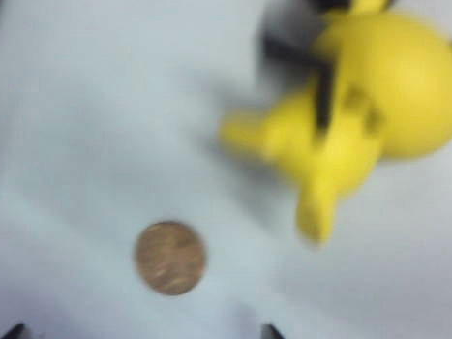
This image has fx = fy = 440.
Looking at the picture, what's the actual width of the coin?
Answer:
roughly 1.9 centimeters
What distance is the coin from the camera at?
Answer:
Its depth is about 11.8 centimeters.
